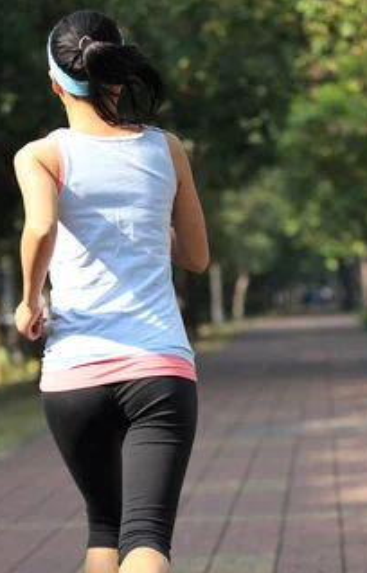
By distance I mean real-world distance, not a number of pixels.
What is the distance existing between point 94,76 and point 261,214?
61.5 m

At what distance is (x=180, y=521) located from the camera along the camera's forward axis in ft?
33.5

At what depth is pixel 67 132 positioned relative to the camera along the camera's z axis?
469 centimetres

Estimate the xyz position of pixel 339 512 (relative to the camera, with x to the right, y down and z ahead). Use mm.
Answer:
(870, 1267, 10446)

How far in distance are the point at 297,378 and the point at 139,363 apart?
22862 millimetres

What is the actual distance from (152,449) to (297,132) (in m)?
24.5

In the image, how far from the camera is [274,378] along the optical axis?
91.2 feet

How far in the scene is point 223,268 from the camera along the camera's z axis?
229ft

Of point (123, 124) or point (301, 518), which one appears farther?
point (301, 518)

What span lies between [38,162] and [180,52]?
15.2 metres

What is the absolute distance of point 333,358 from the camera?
3377 cm

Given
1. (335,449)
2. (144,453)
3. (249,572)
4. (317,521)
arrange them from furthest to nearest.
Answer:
(335,449)
(317,521)
(249,572)
(144,453)

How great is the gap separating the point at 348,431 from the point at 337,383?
8.52 metres

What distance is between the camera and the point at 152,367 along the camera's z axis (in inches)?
179

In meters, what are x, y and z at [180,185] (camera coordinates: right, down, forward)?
(-0.01, -0.26, 4.83)

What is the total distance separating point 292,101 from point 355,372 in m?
4.16

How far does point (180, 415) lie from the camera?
181 inches

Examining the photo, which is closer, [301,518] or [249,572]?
[249,572]

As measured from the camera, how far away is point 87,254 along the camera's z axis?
4.63m

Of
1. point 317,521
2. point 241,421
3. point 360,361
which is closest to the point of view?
point 317,521

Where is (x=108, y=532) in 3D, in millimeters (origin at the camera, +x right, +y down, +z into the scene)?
(-192, 634, 4811)

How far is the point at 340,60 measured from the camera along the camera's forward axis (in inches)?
907

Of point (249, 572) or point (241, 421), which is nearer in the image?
point (249, 572)
